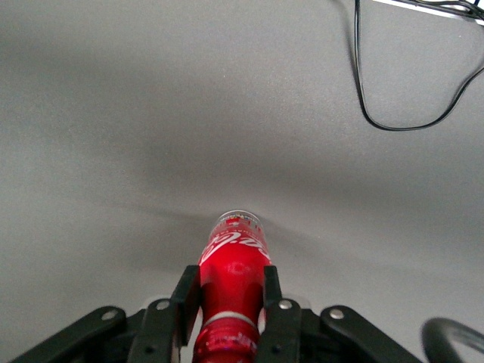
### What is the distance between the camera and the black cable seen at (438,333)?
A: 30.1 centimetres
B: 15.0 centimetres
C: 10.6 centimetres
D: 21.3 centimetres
A: 30.1 centimetres

